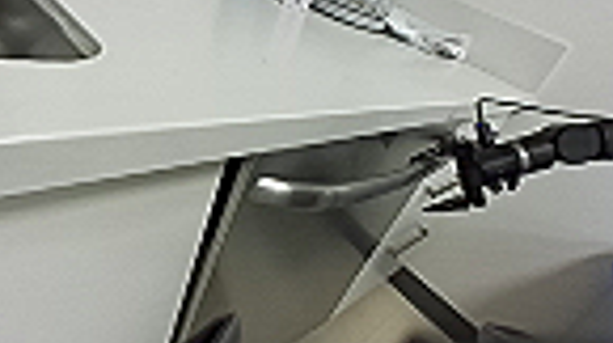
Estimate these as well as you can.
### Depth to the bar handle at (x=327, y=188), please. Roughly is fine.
47 cm from the camera.

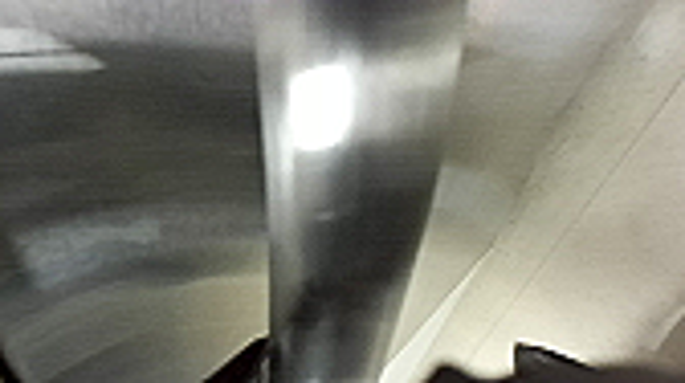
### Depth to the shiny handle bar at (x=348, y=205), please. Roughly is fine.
7 cm from the camera.

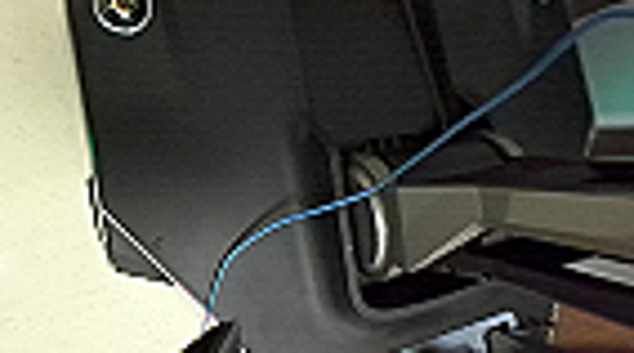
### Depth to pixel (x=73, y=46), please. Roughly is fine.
37 cm from the camera.

